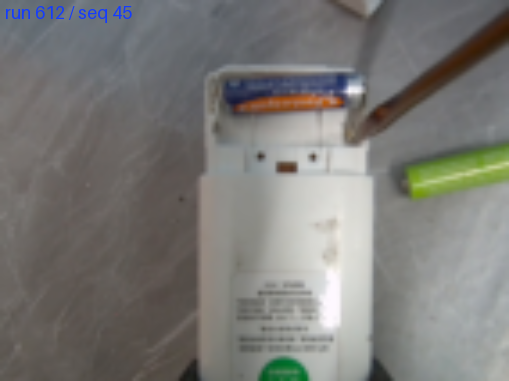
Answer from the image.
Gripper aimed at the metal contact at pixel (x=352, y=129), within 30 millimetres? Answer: No.
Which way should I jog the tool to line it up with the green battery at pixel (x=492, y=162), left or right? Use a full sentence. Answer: The lateral correction needed for the green battery at pixel (x=492, y=162) is to the right.
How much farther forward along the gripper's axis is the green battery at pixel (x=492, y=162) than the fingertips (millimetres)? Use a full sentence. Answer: For the fingertips to be even with the green battery at pixel (x=492, y=162), the arm must advance 14 millimetres.
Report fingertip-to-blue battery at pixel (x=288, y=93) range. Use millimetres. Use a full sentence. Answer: The Euclidean distance from the gripper fingertips to the blue battery at pixel (x=288, y=93) is 88 millimetres.
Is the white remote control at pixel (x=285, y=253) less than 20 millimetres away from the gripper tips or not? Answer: No.
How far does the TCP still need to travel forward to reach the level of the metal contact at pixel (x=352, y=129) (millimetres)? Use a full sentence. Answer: The approach-axis offset between the TCP and the metal contact at pixel (x=352, y=129) is 29 millimetres.
